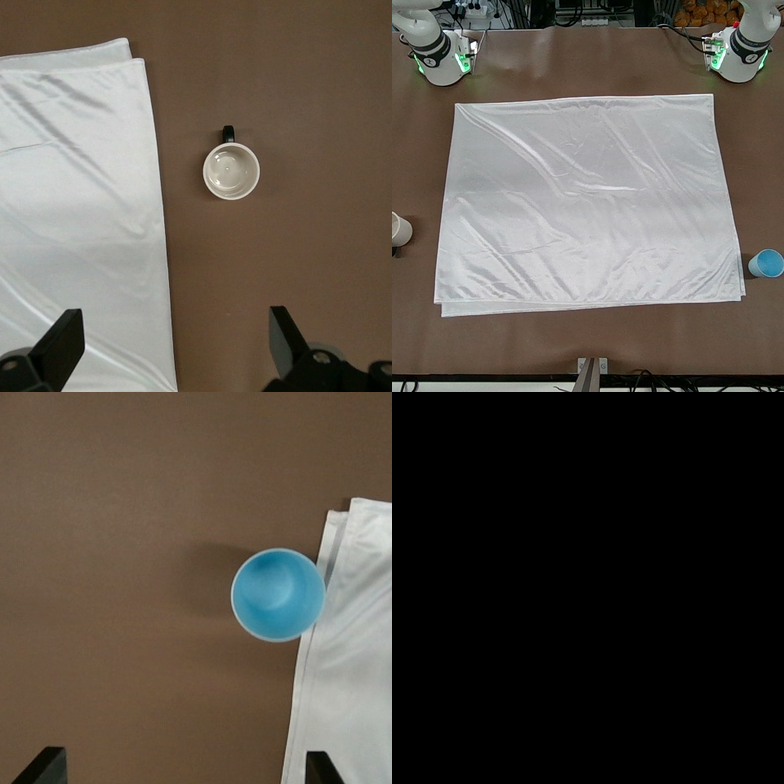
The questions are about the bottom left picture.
I want to point straight at the blue cup at <277, 594>. In my camera view, up or down? Up.
The blue cup at <277, 594>, left of the hand or right of it? Right.
Measured only along the gripper's pointing direction, how far away from the fingertips is the blue cup at <277, 594>, in inches? 10.0 in.
